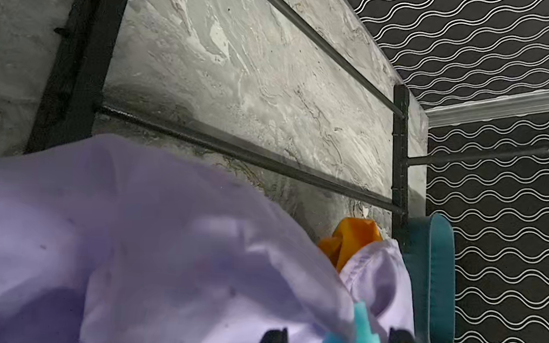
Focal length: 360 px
Question: Estimate the distance between the camera and the surface at [120, 86]. A rough figure will do. Say it as you would aloud.
Answer: Thirty-one centimetres.

Question: Is the surface at [444, 148] less than 70 centimetres from the camera?
Answer: No.

Question: Relative to the surface at [257, 65], how far back does the surface at [349, 47] sit? A rough figure will do. Say it as you would aloud.
Answer: Seventeen centimetres.

Question: From where this photo was taken, how far away is the surface at [374, 25]? A rough figure will do. Say it as you would aloud.
Answer: Sixty-eight centimetres.

Question: From the surface at [374, 25], how far is the surface at [444, 148]? A rough figure will do. Say it as you would aloud.
Answer: Forty centimetres.

Question: The surface at [526, 158] vs the surface at [548, 328]: is the first one farther from the camera?
Answer: Yes.

